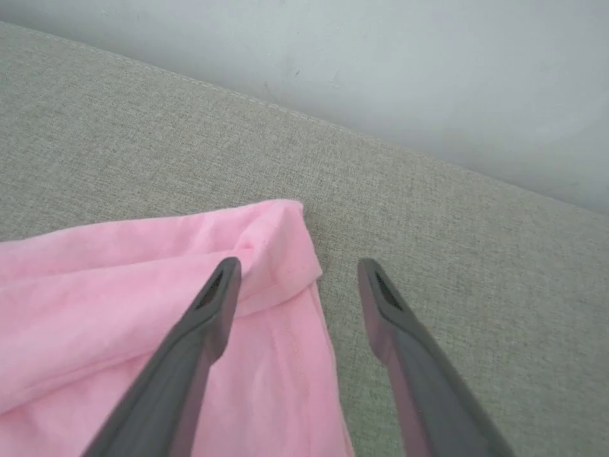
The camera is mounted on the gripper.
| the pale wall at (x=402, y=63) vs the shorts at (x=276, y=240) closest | The shorts |
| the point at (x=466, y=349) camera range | 15.2 centimetres |
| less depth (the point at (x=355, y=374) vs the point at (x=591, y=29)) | The point at (x=355, y=374) |
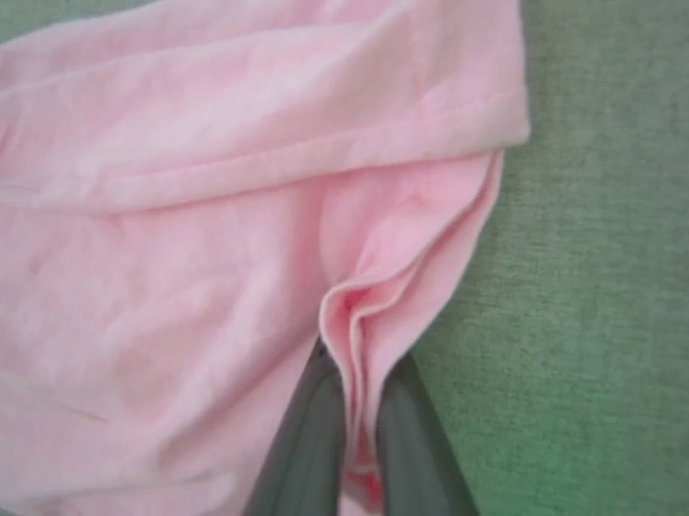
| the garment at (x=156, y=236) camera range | 10.7 centimetres |
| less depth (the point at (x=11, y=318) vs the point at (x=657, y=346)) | The point at (x=657, y=346) |
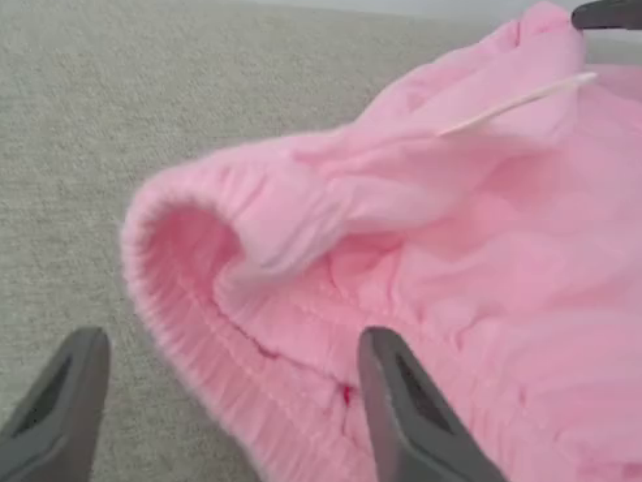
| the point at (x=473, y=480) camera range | 7.5 centimetres |
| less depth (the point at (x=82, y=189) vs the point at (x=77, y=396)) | The point at (x=77, y=396) |
